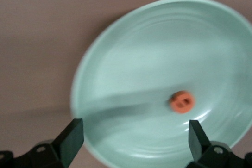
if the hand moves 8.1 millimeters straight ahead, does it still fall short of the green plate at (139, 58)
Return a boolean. true
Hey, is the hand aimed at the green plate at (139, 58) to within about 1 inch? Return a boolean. false
